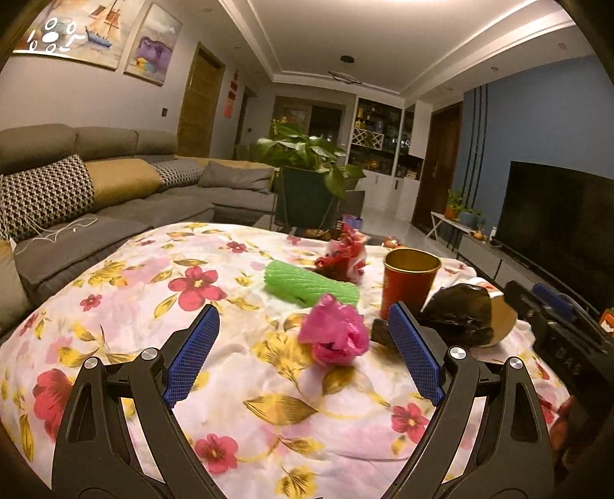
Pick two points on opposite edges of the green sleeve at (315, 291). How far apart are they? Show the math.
True span ≈ 11.9 cm
Edge pixels: (263, 275), (356, 305)
Apparent span = √((356 - 263)² + (305 - 275)²) = 98 px
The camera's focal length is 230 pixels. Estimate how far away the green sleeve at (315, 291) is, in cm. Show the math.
Distance = focal length · true span / apparent span = 230 · 11.9 / 98 = 27.9 cm
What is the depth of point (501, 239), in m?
1.65
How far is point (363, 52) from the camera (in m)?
2.56
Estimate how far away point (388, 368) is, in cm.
19.8
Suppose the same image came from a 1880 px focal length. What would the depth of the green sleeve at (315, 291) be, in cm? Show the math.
Distance = focal length · true span / apparent span = 1880 · 11.9 / 98 = 228.3 cm
